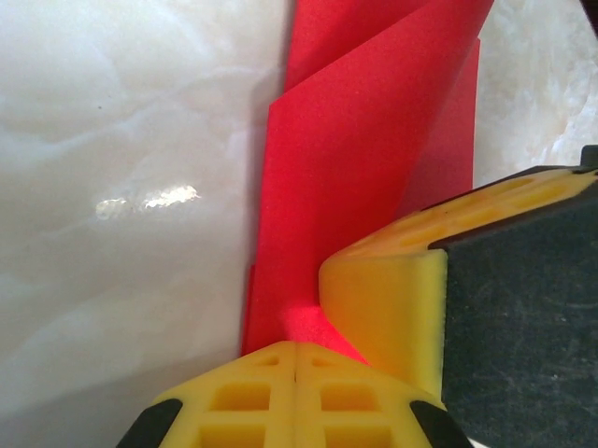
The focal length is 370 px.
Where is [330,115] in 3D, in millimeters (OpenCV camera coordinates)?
(10, -30, 98)

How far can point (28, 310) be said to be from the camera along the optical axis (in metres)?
0.06

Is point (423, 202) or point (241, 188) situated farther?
point (423, 202)

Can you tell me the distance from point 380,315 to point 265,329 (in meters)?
0.03

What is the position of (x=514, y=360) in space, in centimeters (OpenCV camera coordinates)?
(3.7, 2.2, 6.1)

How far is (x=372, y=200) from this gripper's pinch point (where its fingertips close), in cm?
5.0

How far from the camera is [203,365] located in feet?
0.27

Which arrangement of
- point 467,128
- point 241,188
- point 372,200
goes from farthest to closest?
point 467,128 → point 372,200 → point 241,188

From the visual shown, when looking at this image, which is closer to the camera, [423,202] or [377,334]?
[377,334]

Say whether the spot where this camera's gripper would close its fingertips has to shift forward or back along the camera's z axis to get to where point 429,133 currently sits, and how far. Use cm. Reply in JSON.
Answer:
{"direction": "forward", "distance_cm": 3.2}

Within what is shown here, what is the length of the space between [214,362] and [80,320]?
0.03 m

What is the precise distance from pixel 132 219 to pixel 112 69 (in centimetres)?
2.8

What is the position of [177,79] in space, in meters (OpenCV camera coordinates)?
(-0.024, -0.030, 0.075)

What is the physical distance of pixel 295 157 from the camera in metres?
0.09

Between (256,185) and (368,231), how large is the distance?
0.04m

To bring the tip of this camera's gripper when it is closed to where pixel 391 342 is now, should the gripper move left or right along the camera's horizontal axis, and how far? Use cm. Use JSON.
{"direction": "right", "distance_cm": 1.9}

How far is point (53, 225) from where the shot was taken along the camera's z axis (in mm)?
64

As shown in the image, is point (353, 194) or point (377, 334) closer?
point (377, 334)

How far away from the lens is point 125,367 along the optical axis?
7.2cm

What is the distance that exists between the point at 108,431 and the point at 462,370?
0.07m

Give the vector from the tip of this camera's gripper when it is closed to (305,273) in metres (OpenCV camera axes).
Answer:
(0.002, -0.022, 0.001)

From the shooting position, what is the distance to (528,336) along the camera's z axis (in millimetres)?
59

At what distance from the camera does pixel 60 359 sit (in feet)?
0.21

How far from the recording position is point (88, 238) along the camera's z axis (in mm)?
67

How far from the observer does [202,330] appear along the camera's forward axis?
8.1 centimetres

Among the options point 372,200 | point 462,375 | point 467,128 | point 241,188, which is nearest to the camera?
point 462,375

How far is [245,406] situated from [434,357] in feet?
0.12
